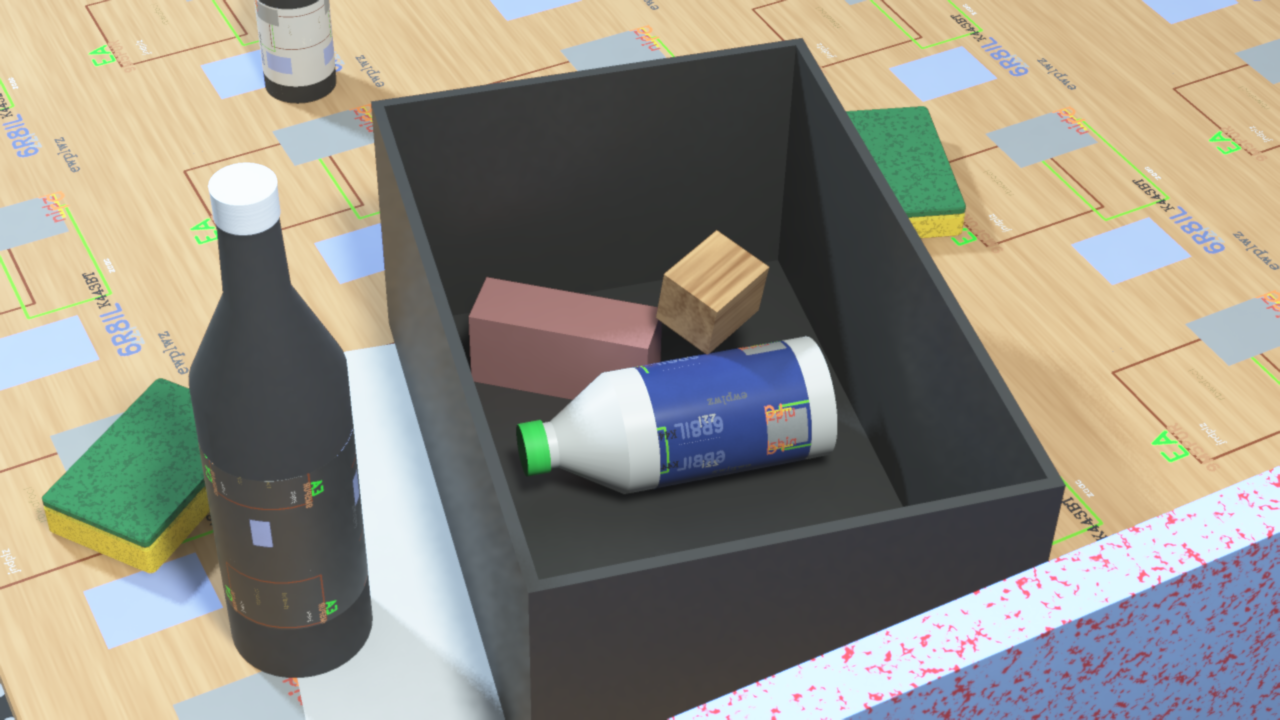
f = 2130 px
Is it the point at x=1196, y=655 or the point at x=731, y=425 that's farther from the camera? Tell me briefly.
the point at x=731, y=425

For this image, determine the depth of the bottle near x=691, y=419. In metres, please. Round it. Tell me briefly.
Somewhere near 1.2m.

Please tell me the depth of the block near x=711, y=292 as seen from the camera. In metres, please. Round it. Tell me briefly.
The camera is 1.2m from the block near x=711, y=292.

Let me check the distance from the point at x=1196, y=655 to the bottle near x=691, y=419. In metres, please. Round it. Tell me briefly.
0.6m

